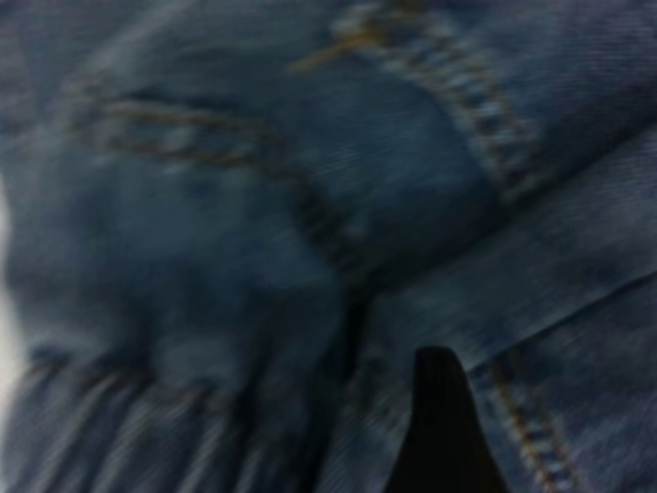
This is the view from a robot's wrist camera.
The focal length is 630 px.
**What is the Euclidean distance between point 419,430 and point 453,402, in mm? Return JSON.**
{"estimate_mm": 11}

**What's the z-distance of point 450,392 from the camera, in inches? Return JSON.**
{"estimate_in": 4.2}

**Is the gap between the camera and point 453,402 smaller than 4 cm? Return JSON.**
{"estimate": false}

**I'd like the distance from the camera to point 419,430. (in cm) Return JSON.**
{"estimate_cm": 9.5}

